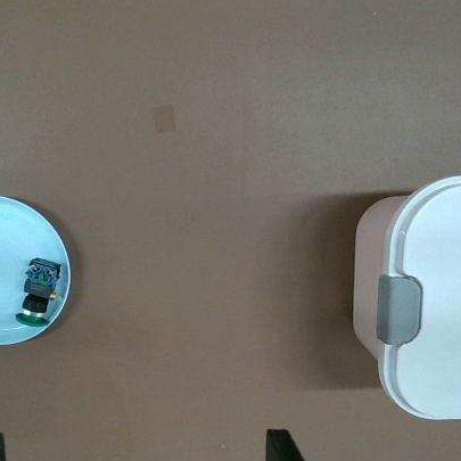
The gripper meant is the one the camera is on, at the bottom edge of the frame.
Question: Up or down, and how much, to bring the fingers in line with the grey clip in the wrist camera picture? No need to be exact.
Answer: 8mm up

Question: Sideways adjustment for the grey clip? No need to be exact.
Answer: 226mm right

Question: Robot, how far forward along the tool axis is the grey clip from your fingertips? No need to be exact.
Answer: around 242mm

